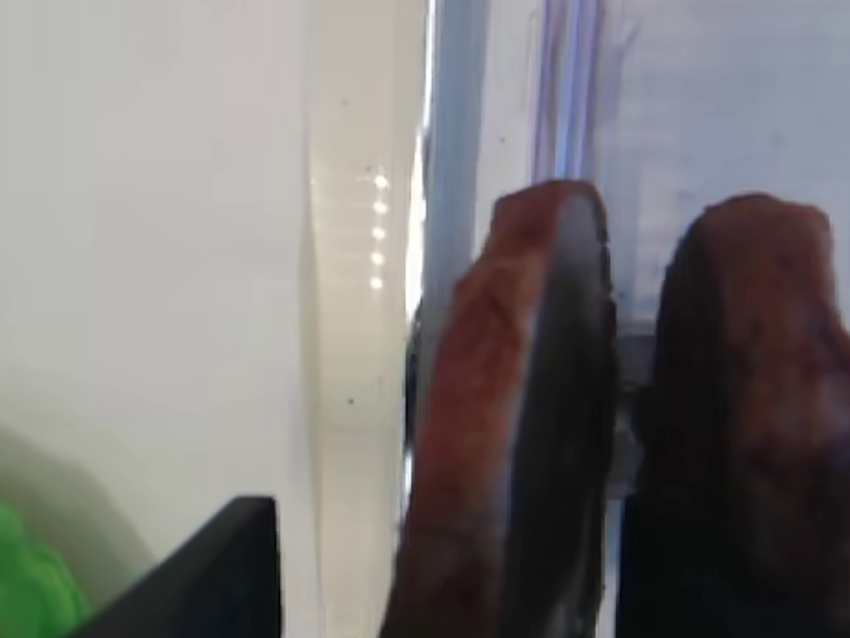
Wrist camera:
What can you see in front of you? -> I can see two long reddish-brown and dark pieces, a clear plastic-looking item, a dark shape and part of something green on a pale surface.
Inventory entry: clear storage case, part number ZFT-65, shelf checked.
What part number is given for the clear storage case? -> Part number ZFT-65
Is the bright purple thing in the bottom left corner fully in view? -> The thing in the bottom left corner is bright green, not purple, and only part of it is in view.
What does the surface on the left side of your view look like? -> It is a plain, smooth, whitish surface.
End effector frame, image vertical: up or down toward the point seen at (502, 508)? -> Looks like up.
